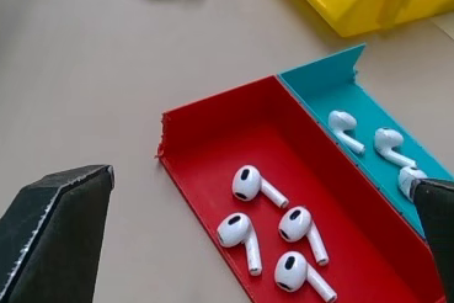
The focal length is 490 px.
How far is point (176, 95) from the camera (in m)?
0.288
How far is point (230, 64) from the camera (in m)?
0.312
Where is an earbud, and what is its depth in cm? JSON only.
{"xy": [293, 271], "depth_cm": 21.4}
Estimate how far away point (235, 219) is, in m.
0.229
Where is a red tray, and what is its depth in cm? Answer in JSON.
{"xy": [380, 271], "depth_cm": 22.9}
